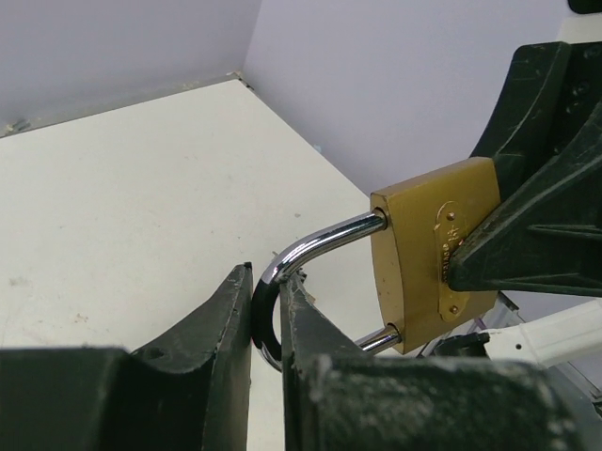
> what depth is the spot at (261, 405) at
4.8 cm
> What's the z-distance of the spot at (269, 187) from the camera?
78.1 cm
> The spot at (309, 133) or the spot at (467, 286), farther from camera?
the spot at (309, 133)
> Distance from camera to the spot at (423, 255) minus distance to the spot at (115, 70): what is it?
-60.3 cm
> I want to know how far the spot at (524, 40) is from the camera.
62.8 cm
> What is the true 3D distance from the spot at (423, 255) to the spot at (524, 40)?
63.6 cm
